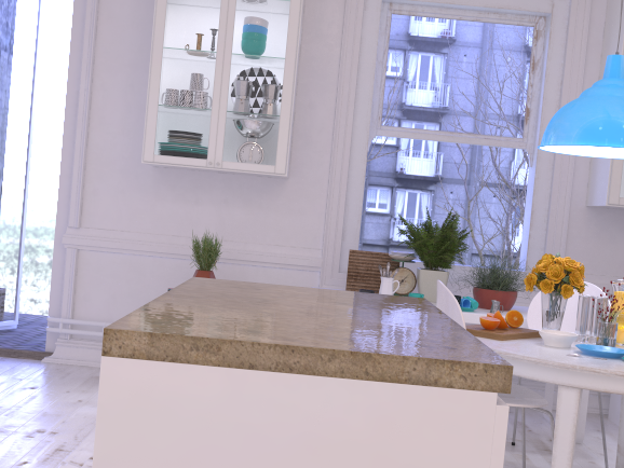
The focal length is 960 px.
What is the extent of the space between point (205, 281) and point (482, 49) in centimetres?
382

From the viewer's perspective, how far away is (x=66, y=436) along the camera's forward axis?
407 centimetres

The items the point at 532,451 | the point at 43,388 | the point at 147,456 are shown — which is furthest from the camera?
the point at 43,388

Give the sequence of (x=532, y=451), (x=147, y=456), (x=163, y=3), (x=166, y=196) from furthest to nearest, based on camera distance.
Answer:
(x=166, y=196) → (x=163, y=3) → (x=532, y=451) → (x=147, y=456)

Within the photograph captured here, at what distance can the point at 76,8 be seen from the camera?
5794 mm

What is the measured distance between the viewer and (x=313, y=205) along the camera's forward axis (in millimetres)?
5778

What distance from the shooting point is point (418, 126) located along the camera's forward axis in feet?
19.4

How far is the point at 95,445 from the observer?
1521 millimetres

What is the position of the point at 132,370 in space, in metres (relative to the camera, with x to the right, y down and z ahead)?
(-0.29, 0.22, 1.52)

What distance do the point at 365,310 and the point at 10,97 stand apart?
16.5ft

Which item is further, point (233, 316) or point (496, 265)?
point (496, 265)

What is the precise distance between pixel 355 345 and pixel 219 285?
0.96 m

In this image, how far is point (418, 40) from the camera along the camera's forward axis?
5.90 meters

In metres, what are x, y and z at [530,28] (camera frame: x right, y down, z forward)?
(1.34, -1.26, 5.90)

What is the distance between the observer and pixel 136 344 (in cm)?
152

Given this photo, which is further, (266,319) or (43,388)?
(43,388)

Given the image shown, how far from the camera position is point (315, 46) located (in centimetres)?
575

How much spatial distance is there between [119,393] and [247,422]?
8.3 inches

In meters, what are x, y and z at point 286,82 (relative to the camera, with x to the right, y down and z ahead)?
(-0.14, -0.85, 5.37)

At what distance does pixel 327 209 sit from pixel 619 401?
2009 millimetres

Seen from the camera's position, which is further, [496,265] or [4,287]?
[4,287]

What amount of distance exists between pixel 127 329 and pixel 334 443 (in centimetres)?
38

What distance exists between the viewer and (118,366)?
1.52 m
